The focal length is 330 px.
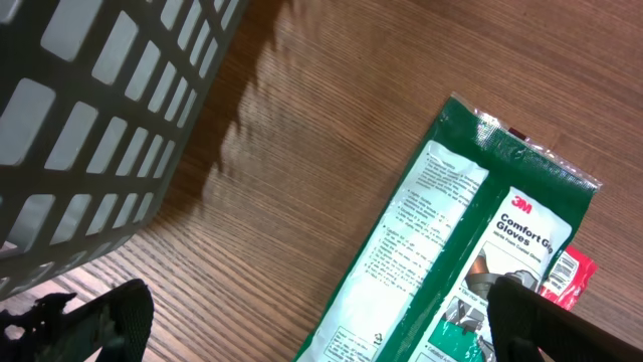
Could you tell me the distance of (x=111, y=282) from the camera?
25.7 cm

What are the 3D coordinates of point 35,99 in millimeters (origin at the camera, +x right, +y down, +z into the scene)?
(-89, -26, 100)

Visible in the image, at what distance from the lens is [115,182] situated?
164mm

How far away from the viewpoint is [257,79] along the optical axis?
0.268 m

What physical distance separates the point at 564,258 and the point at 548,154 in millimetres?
83

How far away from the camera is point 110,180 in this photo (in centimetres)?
15.9

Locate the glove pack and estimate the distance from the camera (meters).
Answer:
[472, 252], 0.242 meters

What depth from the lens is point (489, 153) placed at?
25.8cm

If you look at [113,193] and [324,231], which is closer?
[113,193]

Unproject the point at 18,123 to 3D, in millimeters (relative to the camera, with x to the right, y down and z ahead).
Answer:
(-93, -18, 98)

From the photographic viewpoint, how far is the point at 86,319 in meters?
0.068

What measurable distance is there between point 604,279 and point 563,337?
265 mm

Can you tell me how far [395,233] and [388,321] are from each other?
0.064 metres

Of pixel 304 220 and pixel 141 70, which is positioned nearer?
pixel 141 70

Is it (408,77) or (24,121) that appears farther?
(408,77)

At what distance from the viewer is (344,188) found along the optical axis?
0.860ft

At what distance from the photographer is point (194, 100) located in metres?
0.223

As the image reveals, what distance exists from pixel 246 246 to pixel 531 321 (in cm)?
21.5
